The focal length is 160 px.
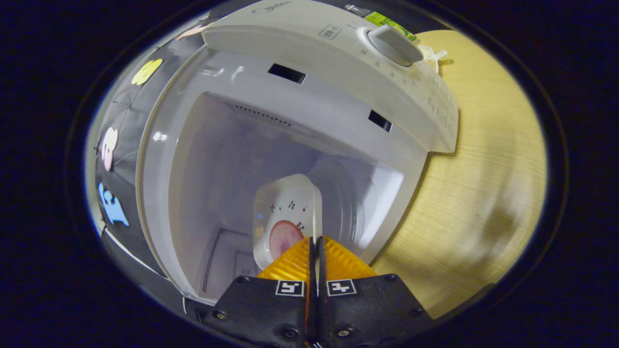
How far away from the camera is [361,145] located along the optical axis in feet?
0.38

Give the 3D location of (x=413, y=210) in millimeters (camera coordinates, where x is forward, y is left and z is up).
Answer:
(142, -113, -40)

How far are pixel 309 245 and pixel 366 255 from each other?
0.268 feet

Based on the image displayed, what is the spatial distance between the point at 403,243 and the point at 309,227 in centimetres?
10.8

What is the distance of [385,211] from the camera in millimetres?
141

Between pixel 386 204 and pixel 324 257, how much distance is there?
0.09m

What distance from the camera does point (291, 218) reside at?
168 millimetres

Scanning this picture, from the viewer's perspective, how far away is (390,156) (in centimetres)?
12.4

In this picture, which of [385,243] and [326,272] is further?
[385,243]

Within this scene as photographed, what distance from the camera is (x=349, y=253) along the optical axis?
0.341 ft

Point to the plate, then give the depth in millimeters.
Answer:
(290, 212), 170 millimeters

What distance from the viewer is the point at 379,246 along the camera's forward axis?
0.487ft

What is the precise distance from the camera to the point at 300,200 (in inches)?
6.40

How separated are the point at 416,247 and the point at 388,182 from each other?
8.7cm

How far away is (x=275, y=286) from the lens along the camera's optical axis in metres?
0.06

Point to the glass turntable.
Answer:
(338, 202)

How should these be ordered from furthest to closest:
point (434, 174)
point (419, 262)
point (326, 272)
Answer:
1. point (434, 174)
2. point (419, 262)
3. point (326, 272)

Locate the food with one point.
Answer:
(282, 239)

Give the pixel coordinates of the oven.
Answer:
(271, 121)

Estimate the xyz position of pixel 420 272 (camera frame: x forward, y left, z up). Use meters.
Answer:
(0.097, -0.112, -0.110)

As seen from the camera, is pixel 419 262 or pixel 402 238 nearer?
pixel 419 262
